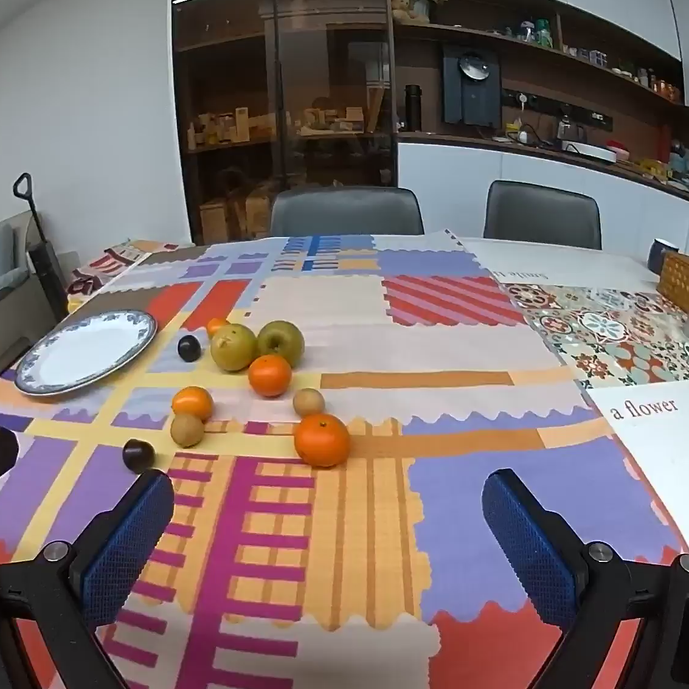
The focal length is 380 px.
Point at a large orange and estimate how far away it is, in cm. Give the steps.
Location: (321, 436)
Opposite edges: (294, 440), (349, 440)
Span in pixels = 349 - 294 = 55 px
True span ≈ 4.0 cm
Distance = focal length * true span / span in pixels = 380 * 4.0 / 55 = 27.6 cm
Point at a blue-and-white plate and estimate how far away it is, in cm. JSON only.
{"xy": [84, 351], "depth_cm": 43.7}
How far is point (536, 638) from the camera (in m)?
0.15
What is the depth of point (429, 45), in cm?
120.4
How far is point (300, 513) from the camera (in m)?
0.24
